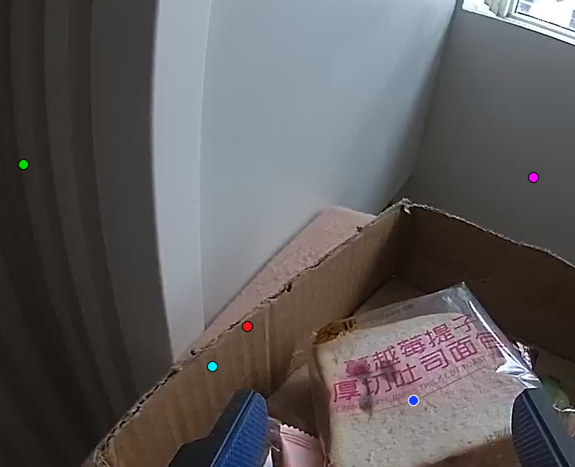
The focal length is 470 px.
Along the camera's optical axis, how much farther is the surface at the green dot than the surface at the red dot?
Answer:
Approximately 5.2 centimetres.
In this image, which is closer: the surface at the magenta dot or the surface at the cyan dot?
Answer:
The surface at the cyan dot.
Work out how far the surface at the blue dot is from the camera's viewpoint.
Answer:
Approximately 16.6 centimetres.
